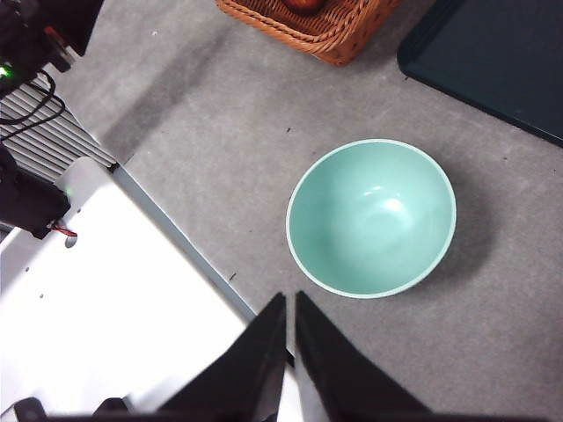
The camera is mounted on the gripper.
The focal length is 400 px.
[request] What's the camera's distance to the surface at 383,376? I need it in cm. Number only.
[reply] 7.6
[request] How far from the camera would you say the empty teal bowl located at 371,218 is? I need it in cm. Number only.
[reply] 33.6
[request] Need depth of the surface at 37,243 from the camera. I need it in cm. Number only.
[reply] 49.1
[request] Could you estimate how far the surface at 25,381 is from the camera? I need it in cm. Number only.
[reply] 41.8
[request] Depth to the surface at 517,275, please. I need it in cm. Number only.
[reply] 27.8
